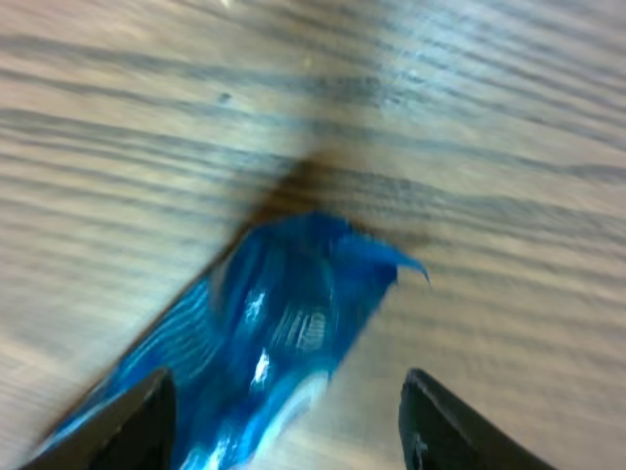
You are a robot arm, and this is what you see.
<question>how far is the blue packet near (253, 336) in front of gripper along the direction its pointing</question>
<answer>Close to 0.028 m.</answer>
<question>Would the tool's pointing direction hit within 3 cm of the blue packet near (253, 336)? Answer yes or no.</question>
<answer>Yes.</answer>
